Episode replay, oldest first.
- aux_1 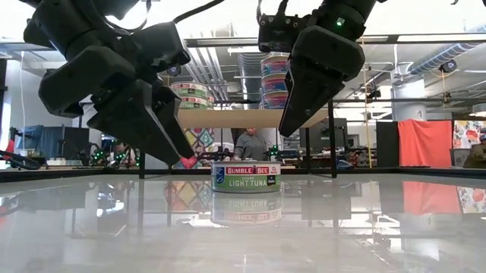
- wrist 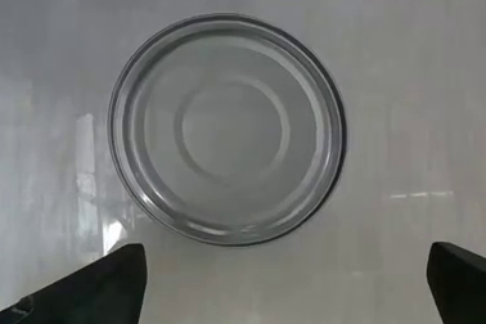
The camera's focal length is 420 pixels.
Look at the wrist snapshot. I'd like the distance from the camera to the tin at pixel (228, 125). roughly 19.0 cm
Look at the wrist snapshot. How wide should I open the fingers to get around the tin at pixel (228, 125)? roughly 10.7 cm
